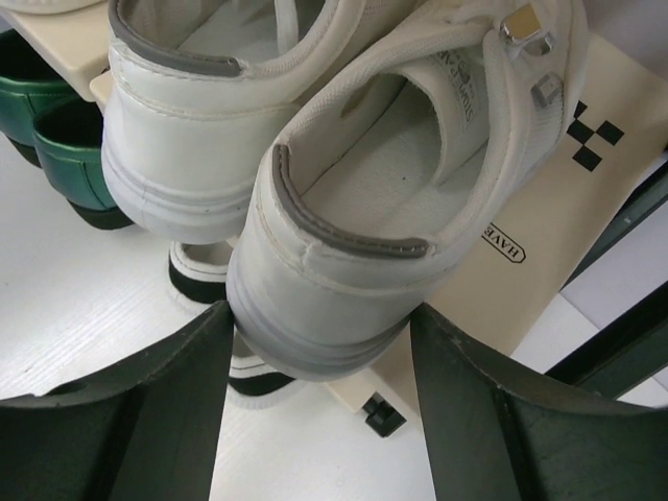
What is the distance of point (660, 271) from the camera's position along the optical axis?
339 millimetres

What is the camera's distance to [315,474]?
35.4cm

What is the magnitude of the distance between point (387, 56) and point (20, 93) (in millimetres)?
336

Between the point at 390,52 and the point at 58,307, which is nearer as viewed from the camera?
the point at 390,52

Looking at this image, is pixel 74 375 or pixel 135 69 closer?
pixel 135 69

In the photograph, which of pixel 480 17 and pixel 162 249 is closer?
pixel 480 17

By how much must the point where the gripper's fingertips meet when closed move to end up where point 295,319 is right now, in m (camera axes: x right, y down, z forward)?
(-0.007, -0.002, -0.034)

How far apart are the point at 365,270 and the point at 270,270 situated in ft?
0.087

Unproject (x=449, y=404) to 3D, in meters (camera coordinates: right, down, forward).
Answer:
(0.027, 0.036, 0.097)

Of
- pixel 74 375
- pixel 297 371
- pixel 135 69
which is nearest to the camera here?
pixel 135 69

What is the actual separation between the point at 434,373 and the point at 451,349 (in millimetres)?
17

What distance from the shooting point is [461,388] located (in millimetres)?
88

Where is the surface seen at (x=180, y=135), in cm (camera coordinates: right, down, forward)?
(-4.6, -3.5, 12.1)

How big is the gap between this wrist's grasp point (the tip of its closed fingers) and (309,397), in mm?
252

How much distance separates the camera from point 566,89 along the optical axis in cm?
14.4

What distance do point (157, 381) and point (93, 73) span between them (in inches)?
7.39

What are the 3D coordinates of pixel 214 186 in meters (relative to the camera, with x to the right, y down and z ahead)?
(-0.040, -0.023, 0.137)

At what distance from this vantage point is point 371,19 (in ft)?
0.428

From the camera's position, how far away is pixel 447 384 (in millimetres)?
99

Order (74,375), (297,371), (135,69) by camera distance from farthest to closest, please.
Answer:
1. (74,375)
2. (297,371)
3. (135,69)

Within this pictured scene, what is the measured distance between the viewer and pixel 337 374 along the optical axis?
0.448 ft

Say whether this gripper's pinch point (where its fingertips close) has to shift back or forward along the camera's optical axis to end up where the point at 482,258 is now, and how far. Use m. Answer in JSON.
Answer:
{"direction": "forward", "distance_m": 0.040}

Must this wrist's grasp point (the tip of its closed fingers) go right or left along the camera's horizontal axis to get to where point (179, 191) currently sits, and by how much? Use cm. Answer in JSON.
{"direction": "left", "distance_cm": 4.9}

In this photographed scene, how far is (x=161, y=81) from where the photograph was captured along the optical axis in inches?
4.23

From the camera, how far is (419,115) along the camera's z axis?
6.06 inches

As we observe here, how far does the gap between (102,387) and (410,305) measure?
0.077 m

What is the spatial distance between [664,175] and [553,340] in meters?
0.230
